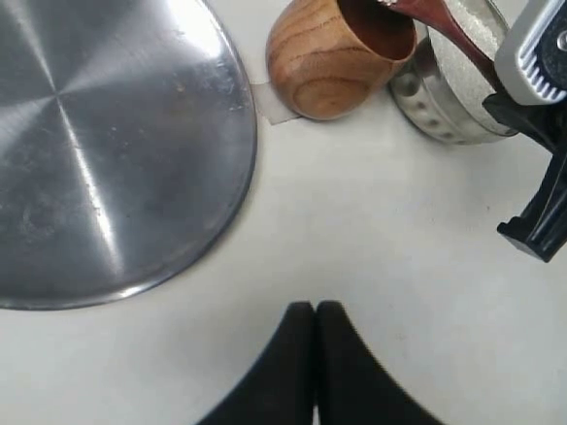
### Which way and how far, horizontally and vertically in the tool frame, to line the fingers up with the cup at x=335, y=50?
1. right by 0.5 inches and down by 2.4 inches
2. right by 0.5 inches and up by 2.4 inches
2. right by 0.5 inches and up by 2.4 inches

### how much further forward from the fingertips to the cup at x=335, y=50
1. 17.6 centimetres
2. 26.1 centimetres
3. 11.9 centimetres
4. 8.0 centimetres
1. 17.6 centimetres

